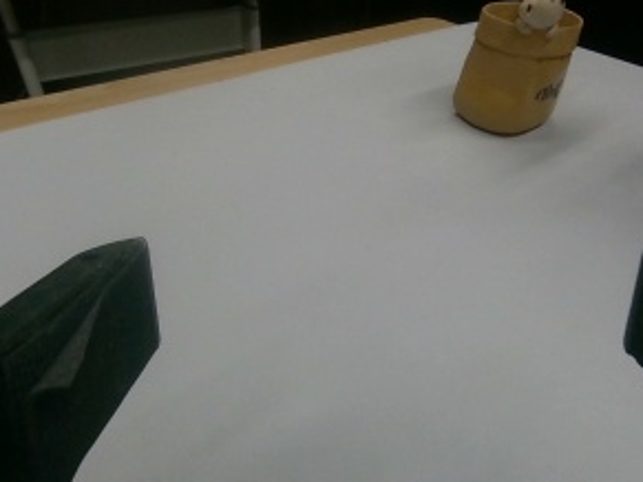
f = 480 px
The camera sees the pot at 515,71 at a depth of 13in.
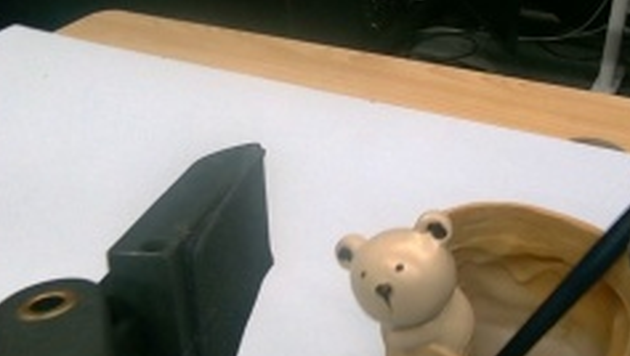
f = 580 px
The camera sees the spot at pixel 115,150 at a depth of 16in.
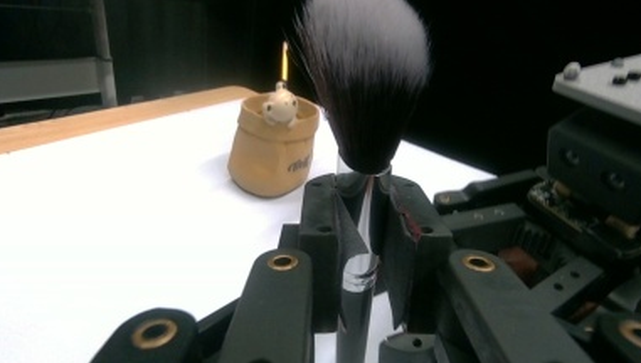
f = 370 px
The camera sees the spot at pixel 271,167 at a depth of 13in.
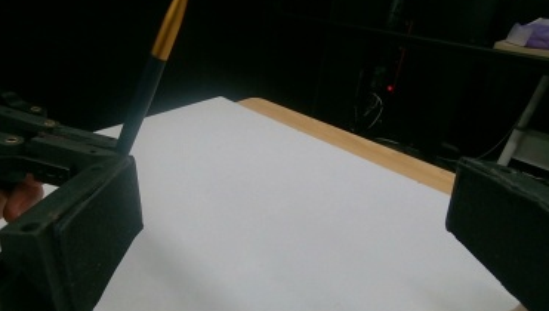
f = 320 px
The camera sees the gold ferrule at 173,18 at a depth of 5in.
